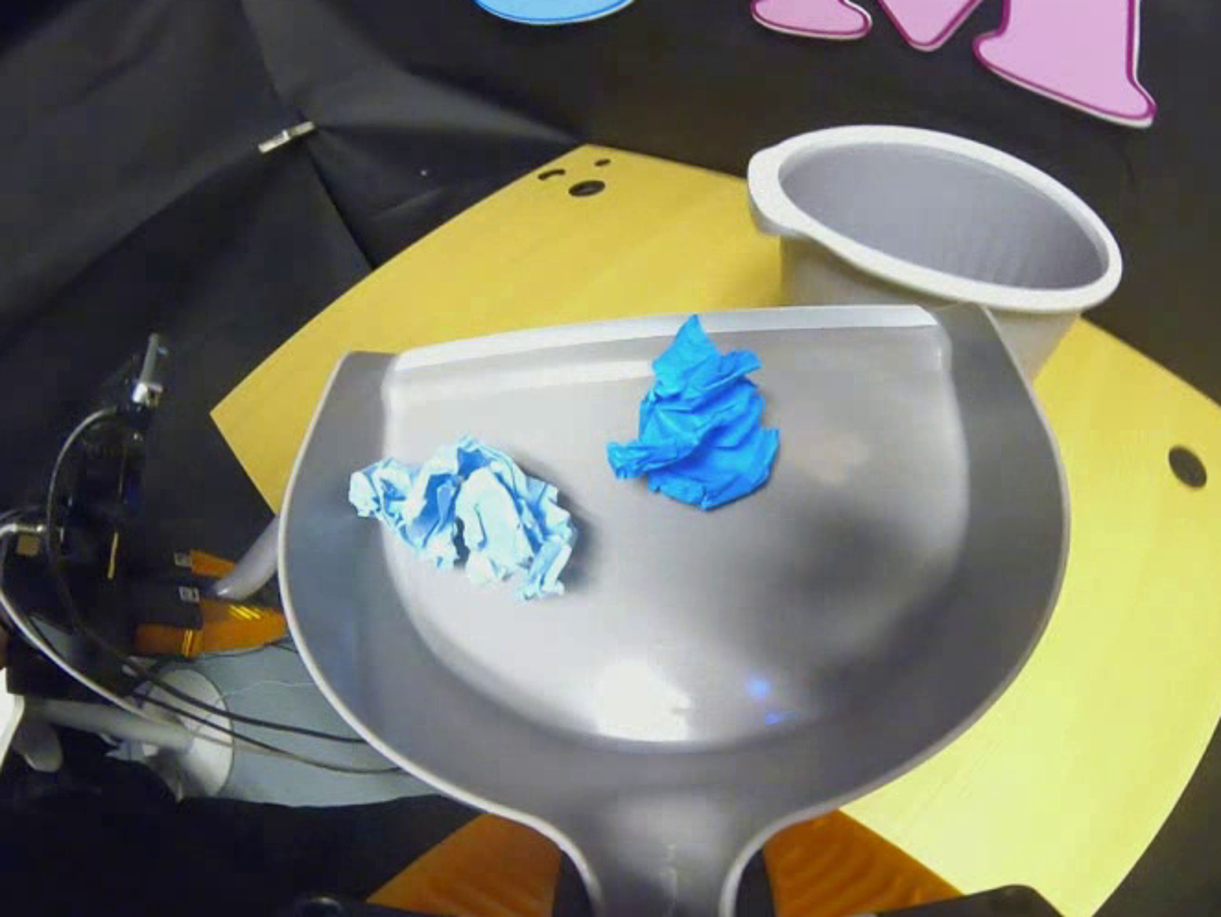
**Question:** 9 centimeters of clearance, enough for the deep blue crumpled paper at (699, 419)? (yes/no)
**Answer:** yes

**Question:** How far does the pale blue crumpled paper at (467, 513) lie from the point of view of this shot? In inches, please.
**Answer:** 6.6 inches

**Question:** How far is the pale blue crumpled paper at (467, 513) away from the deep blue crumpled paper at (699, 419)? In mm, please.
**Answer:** 74 millimeters

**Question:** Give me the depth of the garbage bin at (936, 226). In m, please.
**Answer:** 0.324 meters

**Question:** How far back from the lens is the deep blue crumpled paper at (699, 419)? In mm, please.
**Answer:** 166 millimeters

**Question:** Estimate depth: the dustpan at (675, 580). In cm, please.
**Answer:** 16.3 centimeters

